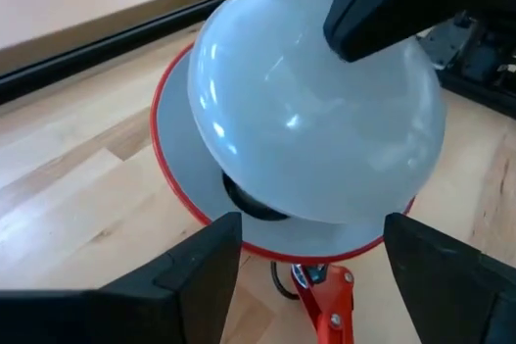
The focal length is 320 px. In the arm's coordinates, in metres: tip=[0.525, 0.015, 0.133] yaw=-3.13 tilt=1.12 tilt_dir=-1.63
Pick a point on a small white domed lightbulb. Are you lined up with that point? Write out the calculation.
Small white domed lightbulb: pixel (311, 119)
Going straight down, the gripper lands at: (315, 225)
Error right in the picture: about -0.008 m
Error up in the picture: about 0.015 m
Picture right, in the arm's axes = (cos(yaw), sin(yaw)) = (cos(-3.13), sin(-3.13)) = (-1.000, -0.012)
Picture up, in the arm's axes = (-sin(yaw), cos(yaw)) = (0.012, -1.000)
Move = error right * picture right + error up * picture up = -0.008 * (-1.000, -0.012) + 0.015 * (0.012, -1.000) = (0.008, -0.015) m
New position = tip + move = (0.525, 0.015) + (0.008, -0.015) = (0.533, 0.000) m
Length of the move = sqrt(0.008^2 + (-0.015)^2) = 0.017 m
Lined up (within 0.02 m)? 0.017 < 0.02, so yes
